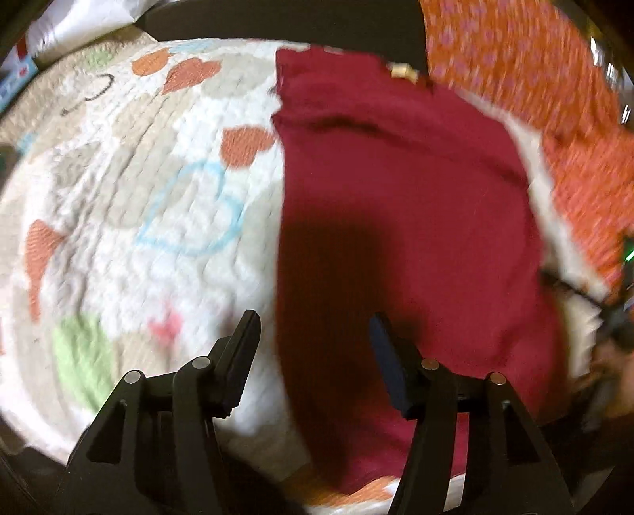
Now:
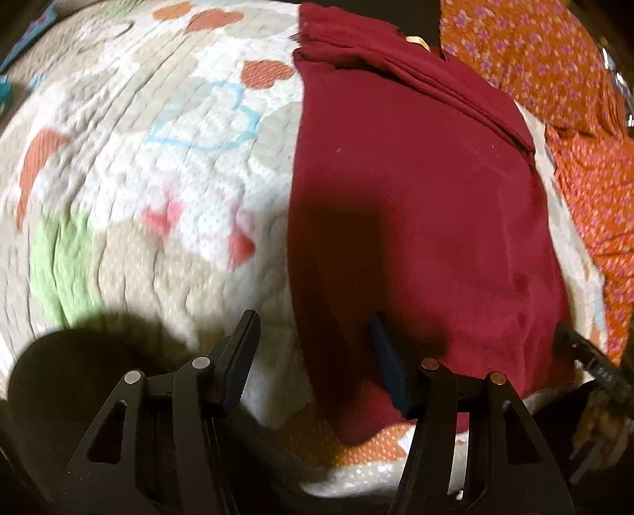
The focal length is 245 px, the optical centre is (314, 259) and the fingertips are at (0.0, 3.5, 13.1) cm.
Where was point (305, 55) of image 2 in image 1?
[284, 120]
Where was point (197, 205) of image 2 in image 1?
[195, 317]
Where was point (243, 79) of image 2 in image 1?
[223, 156]
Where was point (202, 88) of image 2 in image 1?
[183, 172]
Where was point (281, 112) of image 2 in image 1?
[263, 196]
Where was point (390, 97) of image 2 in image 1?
[375, 161]
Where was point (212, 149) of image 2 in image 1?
[200, 252]
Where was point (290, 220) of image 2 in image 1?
[279, 327]
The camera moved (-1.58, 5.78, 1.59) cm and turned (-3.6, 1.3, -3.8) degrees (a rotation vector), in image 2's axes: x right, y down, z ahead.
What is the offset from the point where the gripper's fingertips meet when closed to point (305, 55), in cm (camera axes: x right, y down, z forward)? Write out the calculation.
Match in image 1: (284, 120)
Lens distortion: too large to triangulate
Estimated depth ≈ 18.5 cm
Right of the camera ≈ -0.9 cm
Down from the camera ≈ -20.8 cm
Offset = (right, down, depth) − fingertips = (-0.9, -20.8, 18.5) − (0.0, 3.5, 13.1) = (-0.9, -24.3, 5.4) cm
If I closed now, would that point be between the fingertips? no
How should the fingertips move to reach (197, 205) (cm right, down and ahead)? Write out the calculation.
Match in image 1: (195, 317)
Lens distortion: too large to triangulate
Estimated depth ≈ 13.9 cm
Right of the camera ≈ -7.3 cm
Down from the camera ≈ -3.4 cm
Offset = (right, down, depth) − fingertips = (-7.3, -3.4, 13.9) − (0.0, 3.5, 13.1) = (-7.3, -6.9, 0.8) cm
If I closed now, would that point be between the fingertips? no
